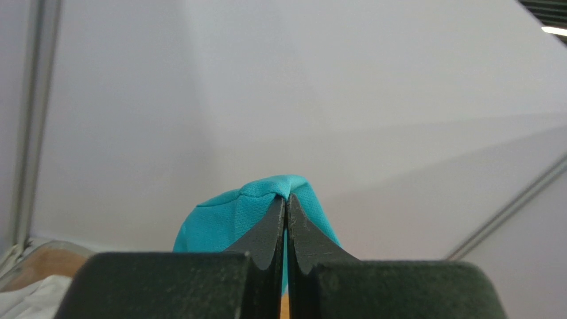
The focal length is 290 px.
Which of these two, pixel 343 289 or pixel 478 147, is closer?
pixel 343 289

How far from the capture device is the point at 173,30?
49.7 centimetres

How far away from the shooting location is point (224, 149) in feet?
2.027

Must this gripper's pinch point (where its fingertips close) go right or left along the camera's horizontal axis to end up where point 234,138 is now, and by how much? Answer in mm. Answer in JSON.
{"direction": "left", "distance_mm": 110}

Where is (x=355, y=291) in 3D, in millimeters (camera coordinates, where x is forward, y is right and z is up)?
(31, 7, -14)

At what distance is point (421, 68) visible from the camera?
0.544 meters

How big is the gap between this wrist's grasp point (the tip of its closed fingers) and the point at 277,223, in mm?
48

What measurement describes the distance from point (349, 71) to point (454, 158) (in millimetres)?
325

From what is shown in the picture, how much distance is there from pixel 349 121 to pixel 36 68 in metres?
0.601

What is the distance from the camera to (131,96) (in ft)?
1.812

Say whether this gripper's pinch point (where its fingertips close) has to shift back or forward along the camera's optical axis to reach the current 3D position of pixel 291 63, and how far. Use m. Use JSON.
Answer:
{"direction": "forward", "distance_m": 0.383}

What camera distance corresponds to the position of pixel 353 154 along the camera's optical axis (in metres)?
0.634

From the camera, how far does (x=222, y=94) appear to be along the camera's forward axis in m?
0.557

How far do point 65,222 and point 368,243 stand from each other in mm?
773

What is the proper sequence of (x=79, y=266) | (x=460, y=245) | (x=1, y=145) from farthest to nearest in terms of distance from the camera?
1. (x=460, y=245)
2. (x=79, y=266)
3. (x=1, y=145)

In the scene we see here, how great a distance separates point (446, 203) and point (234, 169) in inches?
20.67

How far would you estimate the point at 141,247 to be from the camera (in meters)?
0.751

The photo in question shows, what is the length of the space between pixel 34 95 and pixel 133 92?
18.8cm

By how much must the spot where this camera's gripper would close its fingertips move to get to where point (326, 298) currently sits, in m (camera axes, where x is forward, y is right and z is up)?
(-0.119, 0.005, 0.004)

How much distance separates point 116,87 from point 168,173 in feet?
0.666

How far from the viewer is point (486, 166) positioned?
657 millimetres

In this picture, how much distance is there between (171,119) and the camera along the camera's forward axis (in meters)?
0.579

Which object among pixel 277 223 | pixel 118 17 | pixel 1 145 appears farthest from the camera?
pixel 1 145

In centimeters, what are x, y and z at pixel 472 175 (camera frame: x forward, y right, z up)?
(66.9, 43.5, -3.1)

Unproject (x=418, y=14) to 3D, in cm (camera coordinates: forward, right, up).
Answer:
(49.9, 22.9, 25.9)

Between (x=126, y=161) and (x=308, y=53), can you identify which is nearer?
(x=308, y=53)

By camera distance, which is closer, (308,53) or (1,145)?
(308,53)
